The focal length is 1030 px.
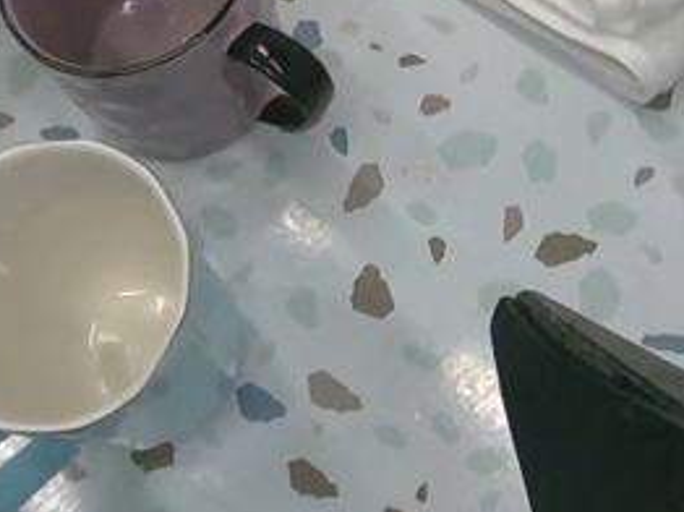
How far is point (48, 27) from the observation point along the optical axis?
14.05 inches

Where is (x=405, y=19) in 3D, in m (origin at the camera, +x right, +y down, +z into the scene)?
(0.025, -0.093, 0.406)

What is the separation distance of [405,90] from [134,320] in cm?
13.5

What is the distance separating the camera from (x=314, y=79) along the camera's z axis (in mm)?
326

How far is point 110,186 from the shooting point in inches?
11.57

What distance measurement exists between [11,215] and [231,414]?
0.12 meters

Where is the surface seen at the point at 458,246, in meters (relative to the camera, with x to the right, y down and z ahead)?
(0.041, -0.004, 0.379)

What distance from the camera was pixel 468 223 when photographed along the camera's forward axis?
0.38 meters

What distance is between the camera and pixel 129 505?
36.6 cm

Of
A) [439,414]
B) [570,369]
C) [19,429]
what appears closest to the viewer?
[570,369]

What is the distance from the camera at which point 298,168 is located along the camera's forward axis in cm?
39.4

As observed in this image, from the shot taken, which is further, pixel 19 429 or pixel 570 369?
pixel 19 429

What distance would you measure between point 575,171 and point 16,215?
20.0 cm

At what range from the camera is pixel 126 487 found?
368mm

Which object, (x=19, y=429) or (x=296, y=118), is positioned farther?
(x=296, y=118)

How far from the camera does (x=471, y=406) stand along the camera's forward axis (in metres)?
0.36

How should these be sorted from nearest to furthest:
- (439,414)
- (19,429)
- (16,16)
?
(19,429) < (16,16) < (439,414)

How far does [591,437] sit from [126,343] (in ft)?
0.88

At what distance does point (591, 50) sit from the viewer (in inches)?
14.77

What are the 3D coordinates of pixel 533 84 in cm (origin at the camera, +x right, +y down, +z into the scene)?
(7.1, -6.4, 39.3)

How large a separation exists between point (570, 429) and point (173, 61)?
0.22m

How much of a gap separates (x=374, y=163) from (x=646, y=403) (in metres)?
0.29
